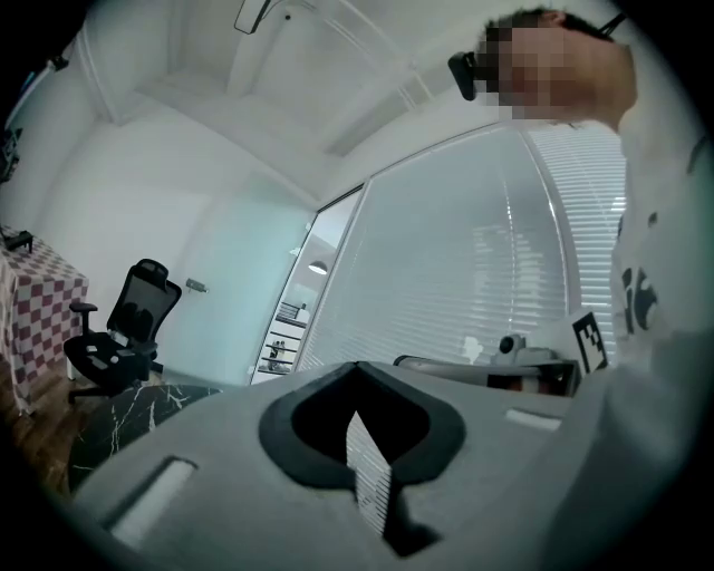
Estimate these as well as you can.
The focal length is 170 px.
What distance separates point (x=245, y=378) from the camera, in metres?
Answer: approximately 1.531 m
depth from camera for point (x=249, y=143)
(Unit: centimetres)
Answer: approximately 145.6 cm
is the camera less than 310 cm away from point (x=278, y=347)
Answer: yes
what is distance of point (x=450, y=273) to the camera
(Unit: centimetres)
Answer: approximately 54.4 cm
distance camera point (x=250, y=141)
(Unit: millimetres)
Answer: approximately 1459 mm
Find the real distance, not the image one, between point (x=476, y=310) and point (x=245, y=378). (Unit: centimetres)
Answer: approximately 217.6 cm
